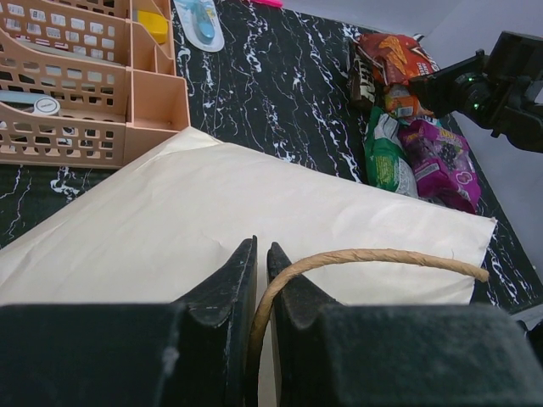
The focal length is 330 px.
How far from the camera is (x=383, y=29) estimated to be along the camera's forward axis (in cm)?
87.0

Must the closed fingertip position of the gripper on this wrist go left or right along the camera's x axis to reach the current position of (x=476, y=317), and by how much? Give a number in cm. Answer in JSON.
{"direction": "right", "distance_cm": 2.2}

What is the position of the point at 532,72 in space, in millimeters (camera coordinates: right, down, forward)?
(338, -169, 415)

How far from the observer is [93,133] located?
1.299 ft

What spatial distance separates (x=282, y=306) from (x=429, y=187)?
58.4 cm

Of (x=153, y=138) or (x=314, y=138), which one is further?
(x=314, y=138)

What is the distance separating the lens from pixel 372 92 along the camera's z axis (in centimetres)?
65.5

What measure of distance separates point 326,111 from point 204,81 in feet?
0.769

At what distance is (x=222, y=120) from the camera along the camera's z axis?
1.697ft

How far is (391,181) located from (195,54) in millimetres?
391

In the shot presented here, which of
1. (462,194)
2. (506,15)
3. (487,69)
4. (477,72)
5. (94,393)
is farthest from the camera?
(506,15)

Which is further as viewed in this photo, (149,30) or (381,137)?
(381,137)

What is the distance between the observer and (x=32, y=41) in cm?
41.0

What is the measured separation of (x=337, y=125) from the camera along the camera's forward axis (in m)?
0.624

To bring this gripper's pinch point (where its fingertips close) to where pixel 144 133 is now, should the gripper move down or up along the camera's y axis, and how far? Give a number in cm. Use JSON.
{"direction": "up", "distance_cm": 9.8}

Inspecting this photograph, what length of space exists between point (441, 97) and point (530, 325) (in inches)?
17.99

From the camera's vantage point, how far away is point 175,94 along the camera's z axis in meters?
0.422

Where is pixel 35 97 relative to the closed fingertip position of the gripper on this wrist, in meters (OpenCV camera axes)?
(-0.264, -0.145, 0.230)

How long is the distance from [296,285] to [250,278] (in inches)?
0.94

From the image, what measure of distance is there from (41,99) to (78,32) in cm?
10.3

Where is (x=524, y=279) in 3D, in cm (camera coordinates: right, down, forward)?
(52.5, 14.9, 66.4)

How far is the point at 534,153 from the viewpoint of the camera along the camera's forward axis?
0.709 metres

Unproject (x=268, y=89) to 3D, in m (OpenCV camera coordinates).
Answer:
(0.005, -0.207, 0.590)

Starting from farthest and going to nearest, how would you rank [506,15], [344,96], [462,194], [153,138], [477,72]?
[506,15] > [344,96] > [462,194] > [477,72] > [153,138]

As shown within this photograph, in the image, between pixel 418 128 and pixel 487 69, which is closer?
pixel 487 69

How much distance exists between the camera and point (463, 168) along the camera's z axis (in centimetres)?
62.9

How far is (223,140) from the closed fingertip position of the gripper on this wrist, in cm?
37.8
